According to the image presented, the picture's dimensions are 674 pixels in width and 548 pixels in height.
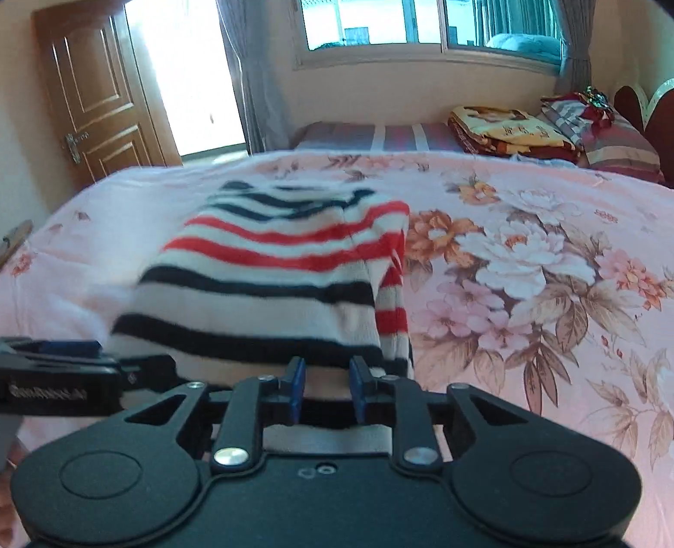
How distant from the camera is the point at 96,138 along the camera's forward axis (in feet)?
4.802

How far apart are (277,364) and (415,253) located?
182 mm

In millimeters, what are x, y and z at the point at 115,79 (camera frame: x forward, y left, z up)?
(1471, 1462, 1327)

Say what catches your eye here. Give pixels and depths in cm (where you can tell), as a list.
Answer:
- wooden door (93, 98): 136.0 cm
- window (422, 21)

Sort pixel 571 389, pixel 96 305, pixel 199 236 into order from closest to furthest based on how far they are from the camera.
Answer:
1. pixel 571 389
2. pixel 199 236
3. pixel 96 305

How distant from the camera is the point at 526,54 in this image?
4.542 ft

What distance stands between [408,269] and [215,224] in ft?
0.582

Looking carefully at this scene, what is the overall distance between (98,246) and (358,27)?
1989mm

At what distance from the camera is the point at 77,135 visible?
1320mm

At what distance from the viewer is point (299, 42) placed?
1546 mm

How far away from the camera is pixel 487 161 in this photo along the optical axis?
1.455 ft

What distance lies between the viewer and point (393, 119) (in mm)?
1714

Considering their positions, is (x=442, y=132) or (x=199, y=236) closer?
(x=199, y=236)

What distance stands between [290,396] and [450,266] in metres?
0.227

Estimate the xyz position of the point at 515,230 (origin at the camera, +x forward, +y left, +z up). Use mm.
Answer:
(316, -198, 50)

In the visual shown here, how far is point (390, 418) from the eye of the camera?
0.298 feet

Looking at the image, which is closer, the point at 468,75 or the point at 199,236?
the point at 199,236

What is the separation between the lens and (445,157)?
458 millimetres
